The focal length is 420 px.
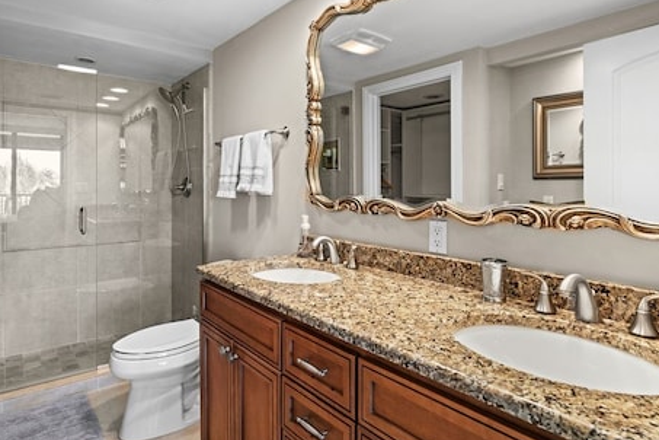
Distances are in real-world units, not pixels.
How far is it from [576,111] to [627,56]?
0.57 feet

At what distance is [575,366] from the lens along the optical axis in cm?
106

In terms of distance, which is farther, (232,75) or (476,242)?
(232,75)

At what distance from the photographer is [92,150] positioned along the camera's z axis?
3.13m

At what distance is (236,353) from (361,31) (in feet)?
4.61

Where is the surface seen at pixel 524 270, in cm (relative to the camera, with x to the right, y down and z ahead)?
(59, 15, 130)

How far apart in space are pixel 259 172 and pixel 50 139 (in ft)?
5.93

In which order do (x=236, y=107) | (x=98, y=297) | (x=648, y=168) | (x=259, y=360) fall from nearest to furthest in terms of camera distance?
(x=648, y=168)
(x=259, y=360)
(x=236, y=107)
(x=98, y=297)

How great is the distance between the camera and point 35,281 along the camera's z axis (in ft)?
9.88

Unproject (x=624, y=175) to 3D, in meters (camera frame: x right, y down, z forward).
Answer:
(0.76, -0.12, 1.10)

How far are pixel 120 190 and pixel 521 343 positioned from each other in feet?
10.1

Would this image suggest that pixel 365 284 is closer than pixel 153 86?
Yes

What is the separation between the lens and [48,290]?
10.0ft

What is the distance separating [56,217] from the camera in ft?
9.98

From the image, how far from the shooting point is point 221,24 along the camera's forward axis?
2424mm

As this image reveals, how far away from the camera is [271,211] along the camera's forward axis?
239 cm

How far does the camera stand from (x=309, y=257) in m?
2.05

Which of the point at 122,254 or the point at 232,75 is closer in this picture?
the point at 232,75

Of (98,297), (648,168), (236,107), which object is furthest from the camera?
(98,297)

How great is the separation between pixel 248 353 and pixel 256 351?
0.07 meters

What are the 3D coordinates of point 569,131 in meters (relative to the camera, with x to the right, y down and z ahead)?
(0.68, -0.25, 1.20)

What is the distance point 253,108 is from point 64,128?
1.59 m

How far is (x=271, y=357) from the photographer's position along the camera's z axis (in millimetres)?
1354
